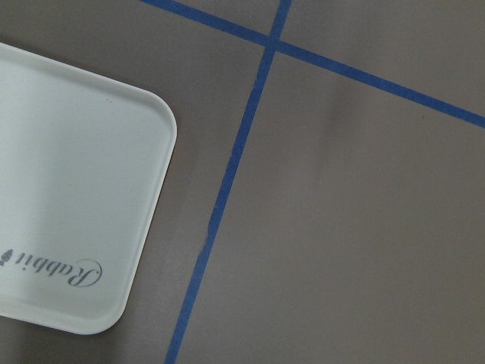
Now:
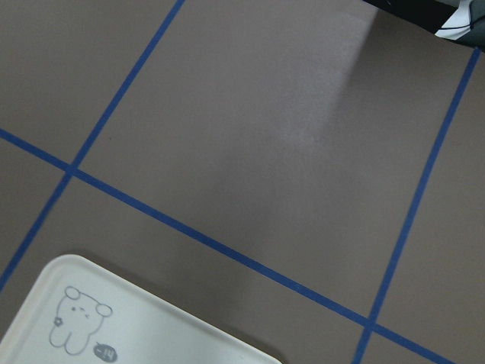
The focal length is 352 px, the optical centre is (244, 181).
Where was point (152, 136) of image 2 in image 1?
out of view
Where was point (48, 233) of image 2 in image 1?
out of view
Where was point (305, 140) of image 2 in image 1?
out of view
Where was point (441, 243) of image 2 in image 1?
out of view
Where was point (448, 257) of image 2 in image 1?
out of view
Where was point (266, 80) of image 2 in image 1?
out of view
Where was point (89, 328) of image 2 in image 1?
out of view
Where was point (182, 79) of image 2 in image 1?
out of view
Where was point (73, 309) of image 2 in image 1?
out of view
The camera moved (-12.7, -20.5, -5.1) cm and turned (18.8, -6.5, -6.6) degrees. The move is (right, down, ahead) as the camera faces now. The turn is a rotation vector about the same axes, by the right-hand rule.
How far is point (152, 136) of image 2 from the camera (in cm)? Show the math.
Same point in image 1: out of view, so can't triangulate
Depth by eye: about 45.1 cm
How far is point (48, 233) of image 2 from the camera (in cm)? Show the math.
Same point in image 1: out of view, so can't triangulate
Depth by eye: about 42.2 cm
